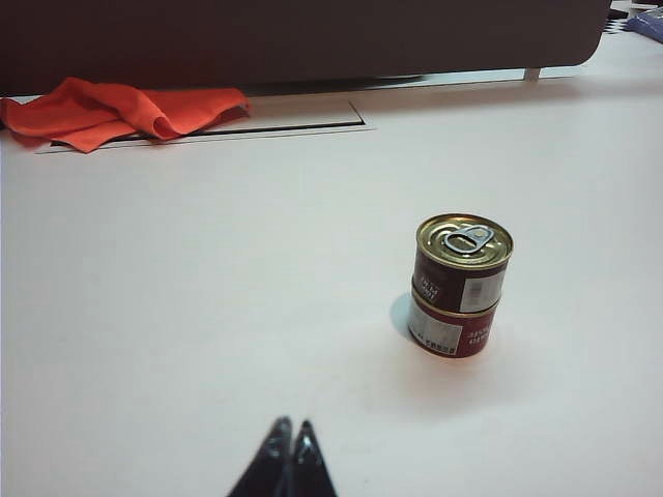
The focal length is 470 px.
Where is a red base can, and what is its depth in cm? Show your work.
Location: (448, 333)
Endpoints: (408, 319), (488, 333)
Size in pixels = √((488 − 408)² + (333 − 319)²) = 81 px
True size ≈ 4.9 cm
Depth = focal length × true size ÷ size in pixels = 470 × 4.9 ÷ 81 = 28.4 cm
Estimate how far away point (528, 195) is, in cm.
46.2
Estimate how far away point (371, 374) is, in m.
0.283
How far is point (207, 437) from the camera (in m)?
0.250
